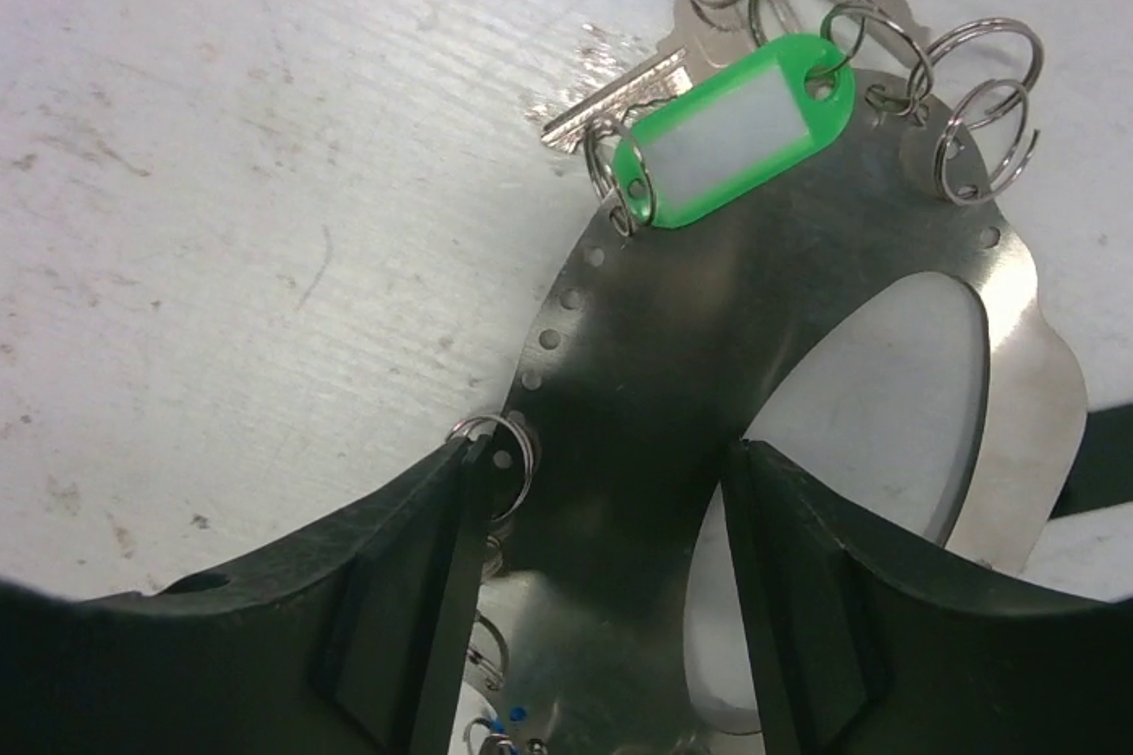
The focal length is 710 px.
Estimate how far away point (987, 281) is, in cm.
14.2
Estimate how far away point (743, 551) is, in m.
0.131
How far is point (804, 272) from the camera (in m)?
0.142
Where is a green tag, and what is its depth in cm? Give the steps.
Location: (761, 115)
Endpoints: (623, 197), (845, 66)
Apparent size = sqrt((845 - 623)^2 + (197 - 66)^2) = 258 px
Actual size: about 4.8 cm
Depth = focal length * actual size / apparent size = 710 * 4.8 / 258 = 13.2 cm
